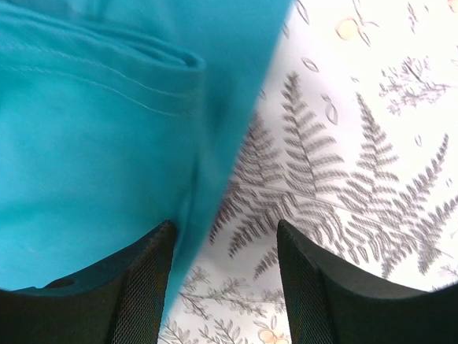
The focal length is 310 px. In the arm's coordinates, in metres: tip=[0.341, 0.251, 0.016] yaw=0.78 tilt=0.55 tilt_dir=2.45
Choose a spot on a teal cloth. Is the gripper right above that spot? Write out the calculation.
Teal cloth: pixel (116, 99)
Where the gripper would land: (225, 223)
Offset right in the image ≈ -0.045 m
Offset up in the image ≈ 0.060 m
Image right, in the arm's axes = (cos(yaw), sin(yaw)) = (cos(0.78), sin(0.78)) = (0.711, 0.703)
Image up, in the arm's axes = (-sin(yaw), cos(yaw)) = (-0.703, 0.711)
Move = offset right × image right + offset up × image up = -0.045 × (0.711, 0.703) + 0.060 × (-0.703, 0.711) = (-0.074, 0.011) m
Target = tip + move = (0.341, 0.251) + (-0.074, 0.011) = (0.267, 0.262) m
Length of the move = √((-0.074)² + 0.011²) = 0.075 m
Lined up (within 0.02 m)? 0.075 ≥ 0.02, so no
